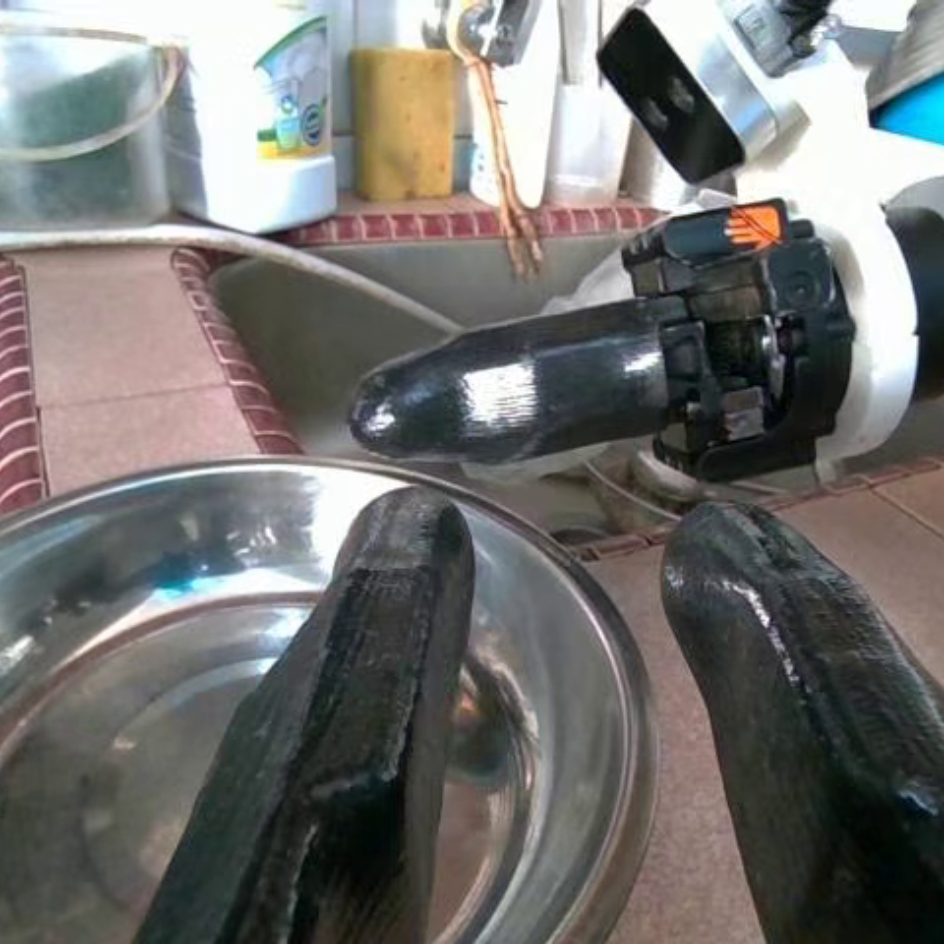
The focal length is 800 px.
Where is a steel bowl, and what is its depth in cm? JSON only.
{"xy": [67, 659], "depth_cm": 16.2}
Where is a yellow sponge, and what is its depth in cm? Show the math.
Location: (404, 87)
Endpoints: (354, 124), (453, 124)
Apparent size = 453 - 354 = 99 px
Actual size ≈ 6.5 cm
Distance from the camera = focal length · actual size / apparent size = 800 · 6.5 / 99 = 52.5 cm
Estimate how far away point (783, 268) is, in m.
0.163
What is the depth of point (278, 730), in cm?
6.1
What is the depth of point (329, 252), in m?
0.468
